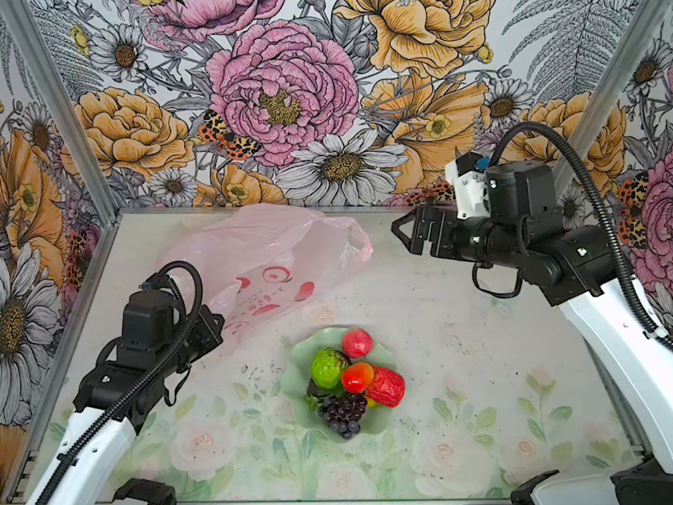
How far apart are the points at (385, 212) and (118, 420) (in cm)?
94.6
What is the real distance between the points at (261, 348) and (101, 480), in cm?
50.6
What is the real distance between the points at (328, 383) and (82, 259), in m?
0.719
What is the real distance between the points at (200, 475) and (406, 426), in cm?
39.0
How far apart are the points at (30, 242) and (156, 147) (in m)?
0.372
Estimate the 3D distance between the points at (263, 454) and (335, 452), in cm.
13.1
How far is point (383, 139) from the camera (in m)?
1.122
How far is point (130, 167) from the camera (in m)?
1.187
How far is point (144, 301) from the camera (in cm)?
59.1
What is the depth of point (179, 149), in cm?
113.9
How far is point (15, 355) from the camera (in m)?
0.879
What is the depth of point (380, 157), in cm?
116.8
